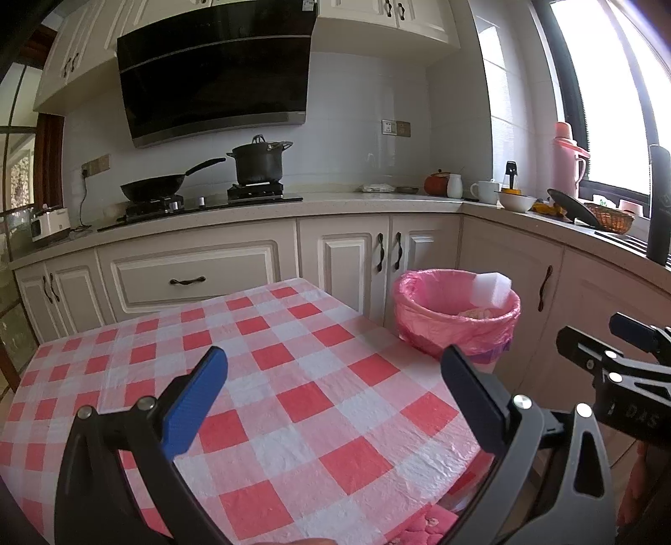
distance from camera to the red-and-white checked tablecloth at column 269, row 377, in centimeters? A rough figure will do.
34 centimeters.
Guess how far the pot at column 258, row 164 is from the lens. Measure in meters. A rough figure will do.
0.86 meters.
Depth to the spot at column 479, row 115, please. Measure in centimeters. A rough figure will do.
85 centimeters.
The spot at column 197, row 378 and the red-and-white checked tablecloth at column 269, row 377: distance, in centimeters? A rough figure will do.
28 centimeters.
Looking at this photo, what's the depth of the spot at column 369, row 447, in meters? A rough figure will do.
0.23 meters.
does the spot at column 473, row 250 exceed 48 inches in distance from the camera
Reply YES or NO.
NO.
